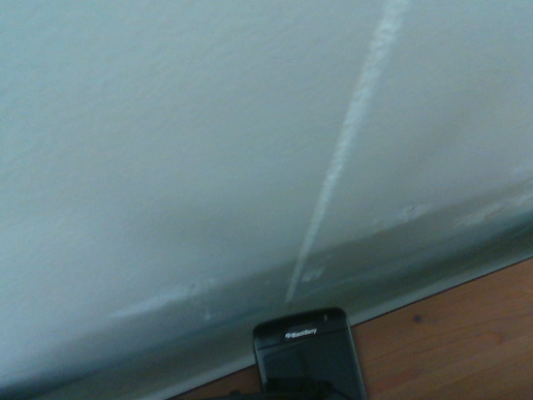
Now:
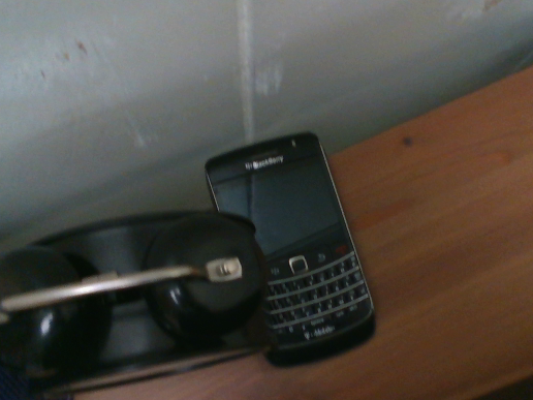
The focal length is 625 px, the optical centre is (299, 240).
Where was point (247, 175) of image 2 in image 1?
[286, 343]
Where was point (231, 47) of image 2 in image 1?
[291, 265]
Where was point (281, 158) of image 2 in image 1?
[315, 330]
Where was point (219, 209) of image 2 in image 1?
[261, 373]
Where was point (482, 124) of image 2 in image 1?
[480, 310]
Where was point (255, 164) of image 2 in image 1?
[294, 334]
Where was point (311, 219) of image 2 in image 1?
[334, 384]
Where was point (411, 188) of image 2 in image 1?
[419, 361]
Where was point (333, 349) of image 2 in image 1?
out of view
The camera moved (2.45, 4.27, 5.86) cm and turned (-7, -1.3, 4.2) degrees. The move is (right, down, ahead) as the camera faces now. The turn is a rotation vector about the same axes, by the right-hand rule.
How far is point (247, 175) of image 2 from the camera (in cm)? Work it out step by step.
In image 1: (286, 343)
Lens distortion: small
With the camera's turn undone = (286, 343) rotated by (7, 1.3, -4.2) degrees = (305, 266)
Shift in y = 266 − 175 = 91 px
Pixels from centre = 266 − 240 = 26 px
Depth = (focal length × move down − pixels from centre × move ahead) ÷ shift = (625 × 4.27 − 26 × 5.86) ÷ 91 = (2668.75 − 152.36) ÷ 91 = 2516.39 ÷ 91 = 27.7 cm
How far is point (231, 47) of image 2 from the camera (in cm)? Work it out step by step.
In image 1: (291, 265)
Lens distortion: small
With the camera's turn undone = (291, 265) rotated by (7, 1.3, -4.2) degrees = (304, 189)
Shift in y = 189 − 47 = 142 px
Pixels from centre = 189 − 240 = -51 px
Depth = (focal length × move down − pixels from centre × move ahead) ÷ shift = (625 × 4.27 − (-51) × 5.86) ÷ 142 = (2668.75 − (-298.86)) ÷ 142 = 2967.61 ÷ 142 = 20.9 cm
